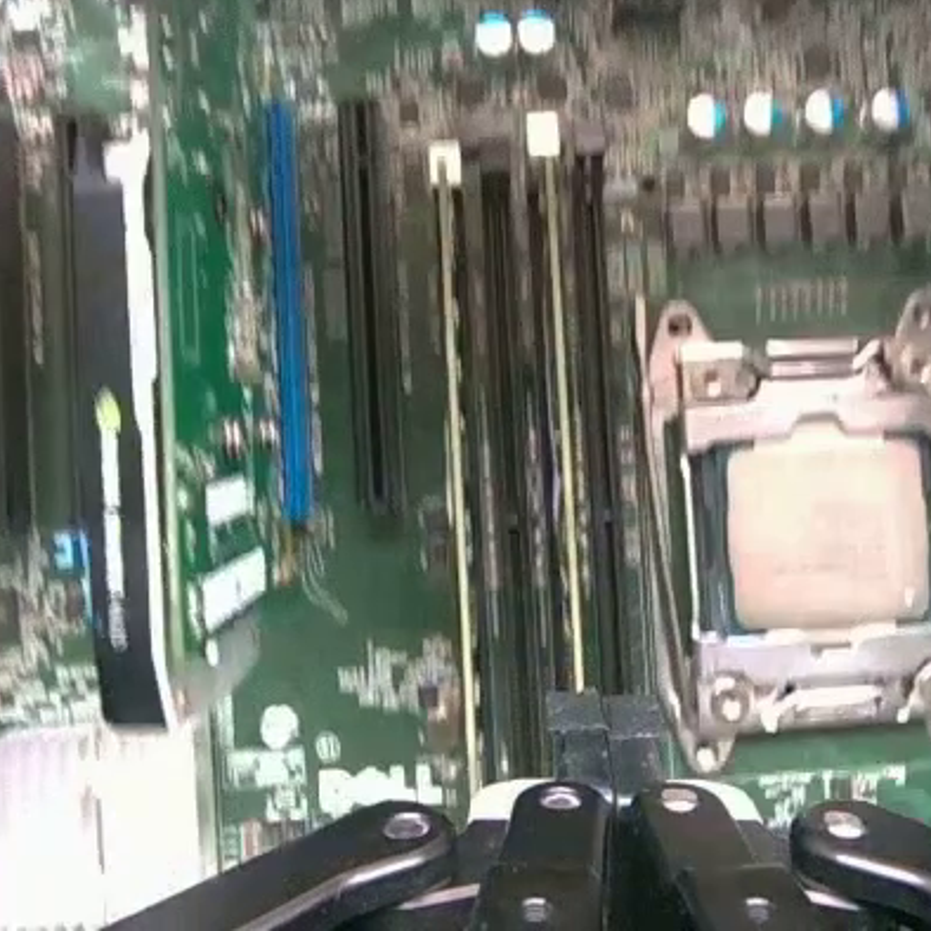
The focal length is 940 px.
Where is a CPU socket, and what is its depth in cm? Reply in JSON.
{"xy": [832, 589], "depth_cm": 20.2}
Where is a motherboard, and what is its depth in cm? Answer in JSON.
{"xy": [622, 270], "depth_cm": 21.0}
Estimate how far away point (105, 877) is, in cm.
19.2
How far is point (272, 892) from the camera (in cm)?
9.1
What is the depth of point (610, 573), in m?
0.205
